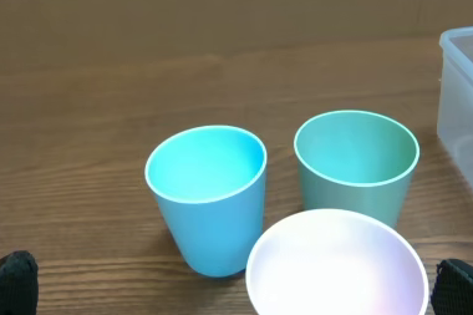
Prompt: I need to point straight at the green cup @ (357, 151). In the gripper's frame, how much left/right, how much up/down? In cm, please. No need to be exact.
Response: Move the gripper 9 centimetres to the right and 7 centimetres down.

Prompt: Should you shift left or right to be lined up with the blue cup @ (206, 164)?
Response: From what I can see, left.

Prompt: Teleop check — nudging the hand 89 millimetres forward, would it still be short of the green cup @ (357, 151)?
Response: yes

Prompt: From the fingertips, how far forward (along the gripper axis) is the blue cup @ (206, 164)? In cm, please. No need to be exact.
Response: 18 centimetres from the fingertips.

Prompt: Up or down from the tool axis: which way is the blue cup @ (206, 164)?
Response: In the gripper frame, the vertical direction toward the blue cup @ (206, 164) is down.

